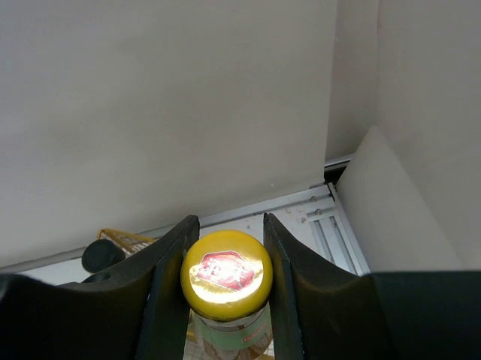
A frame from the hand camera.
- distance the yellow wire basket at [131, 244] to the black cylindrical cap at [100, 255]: 7cm.
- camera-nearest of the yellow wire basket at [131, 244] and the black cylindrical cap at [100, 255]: The black cylindrical cap.
